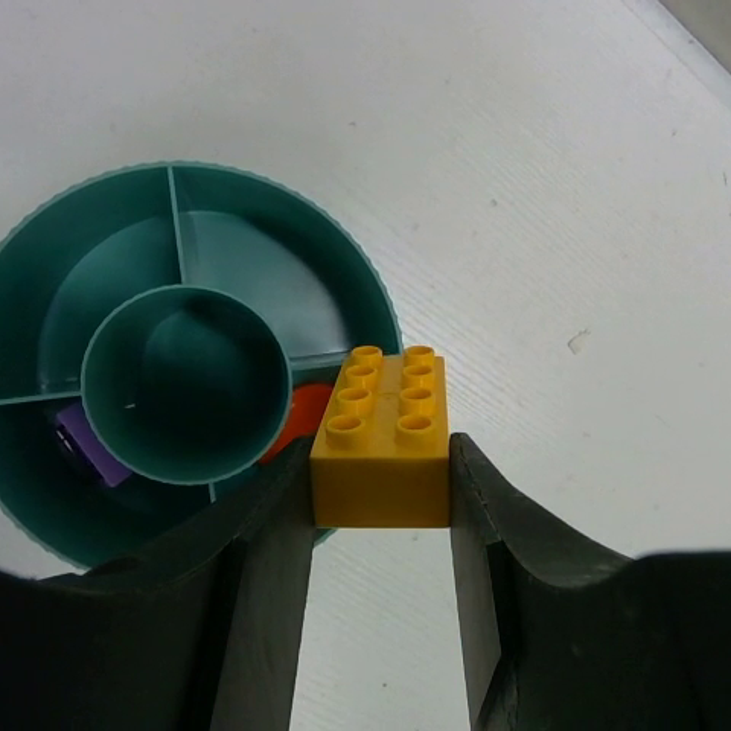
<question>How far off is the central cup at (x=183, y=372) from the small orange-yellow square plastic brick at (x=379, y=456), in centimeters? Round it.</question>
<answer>My estimate is 16 centimeters.</answer>
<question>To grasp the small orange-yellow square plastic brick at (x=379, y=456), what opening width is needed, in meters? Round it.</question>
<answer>It's about 0.03 meters across.</answer>
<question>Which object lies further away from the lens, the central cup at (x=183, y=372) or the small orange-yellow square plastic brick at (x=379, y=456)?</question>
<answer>The central cup.</answer>
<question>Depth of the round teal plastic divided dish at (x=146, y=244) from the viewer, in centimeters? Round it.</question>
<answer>Around 26 centimeters.</answer>
